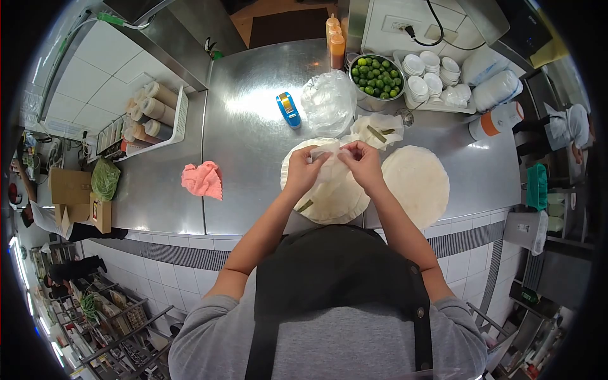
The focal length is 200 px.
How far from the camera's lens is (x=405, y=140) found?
0.60 m

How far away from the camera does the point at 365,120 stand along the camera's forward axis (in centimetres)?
57.0

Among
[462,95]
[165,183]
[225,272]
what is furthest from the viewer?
[165,183]

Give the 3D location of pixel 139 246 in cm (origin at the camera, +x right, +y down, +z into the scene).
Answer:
(-207.2, 70.5, 170.4)

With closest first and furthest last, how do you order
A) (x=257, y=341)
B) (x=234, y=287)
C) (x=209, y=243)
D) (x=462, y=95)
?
(x=257, y=341), (x=234, y=287), (x=462, y=95), (x=209, y=243)

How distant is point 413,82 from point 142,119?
925 mm

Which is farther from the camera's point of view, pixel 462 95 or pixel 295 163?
pixel 462 95

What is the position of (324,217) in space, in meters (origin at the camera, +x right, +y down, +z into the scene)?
(0.059, 0.080, 0.581)

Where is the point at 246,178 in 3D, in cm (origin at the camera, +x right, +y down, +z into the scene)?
(-19.2, -4.2, 62.9)

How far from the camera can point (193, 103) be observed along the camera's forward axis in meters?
0.66

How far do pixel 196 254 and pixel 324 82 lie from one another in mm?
1822

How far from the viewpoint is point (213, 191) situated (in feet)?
2.07

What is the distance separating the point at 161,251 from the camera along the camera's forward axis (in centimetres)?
167.0

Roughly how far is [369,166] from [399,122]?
29.2 centimetres

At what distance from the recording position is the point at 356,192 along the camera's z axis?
1.876 feet

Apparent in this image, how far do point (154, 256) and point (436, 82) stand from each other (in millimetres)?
2767

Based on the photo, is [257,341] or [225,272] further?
[225,272]

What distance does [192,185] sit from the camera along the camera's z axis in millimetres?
603

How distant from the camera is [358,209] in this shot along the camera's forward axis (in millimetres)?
578

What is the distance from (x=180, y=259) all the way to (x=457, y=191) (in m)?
2.27

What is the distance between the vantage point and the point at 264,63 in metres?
0.63

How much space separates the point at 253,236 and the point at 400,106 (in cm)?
62.8
